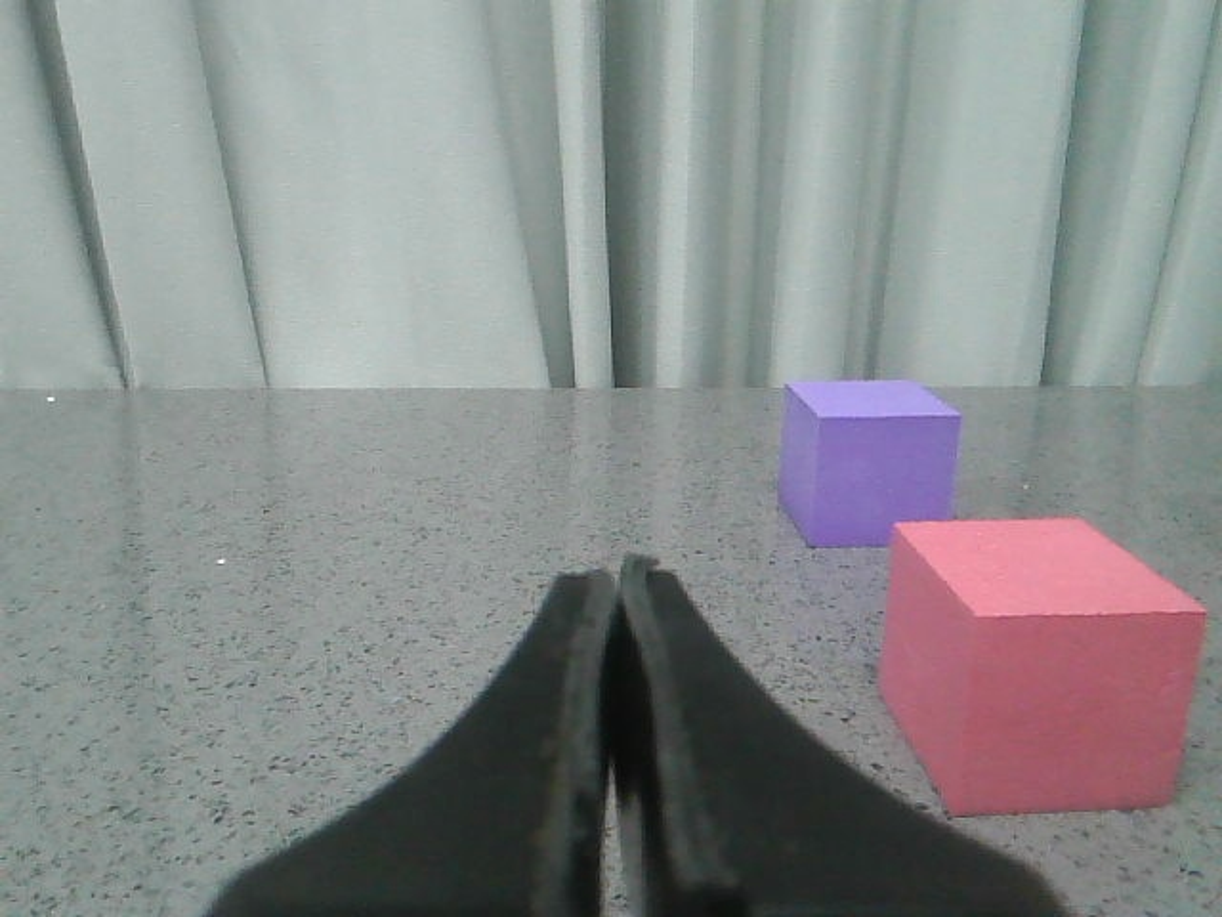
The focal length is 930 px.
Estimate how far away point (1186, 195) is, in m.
0.642
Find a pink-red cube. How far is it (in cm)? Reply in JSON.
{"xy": [1037, 658], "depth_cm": 23.6}
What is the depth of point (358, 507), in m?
0.450
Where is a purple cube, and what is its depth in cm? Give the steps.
Position in the image: (871, 461)
Endpoints: (779, 464), (955, 464)
Span in the image = 955 - 779 = 176 px
True span: about 8.2 cm
Distance from the camera = focal length * true span / span in the image = 930 * 8.2 / 176 = 43.3 cm
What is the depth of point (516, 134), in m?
0.637
